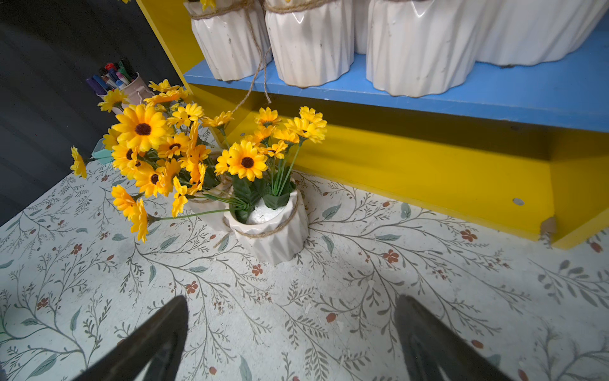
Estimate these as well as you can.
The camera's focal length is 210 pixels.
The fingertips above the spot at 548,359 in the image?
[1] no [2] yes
2
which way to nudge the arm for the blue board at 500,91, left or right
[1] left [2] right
2
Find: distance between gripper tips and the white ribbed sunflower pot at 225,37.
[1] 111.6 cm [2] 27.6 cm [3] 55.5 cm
2
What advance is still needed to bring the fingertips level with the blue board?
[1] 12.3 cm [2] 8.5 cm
1
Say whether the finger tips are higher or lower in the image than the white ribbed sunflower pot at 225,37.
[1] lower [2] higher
1
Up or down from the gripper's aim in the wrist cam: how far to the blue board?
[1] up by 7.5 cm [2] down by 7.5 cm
1
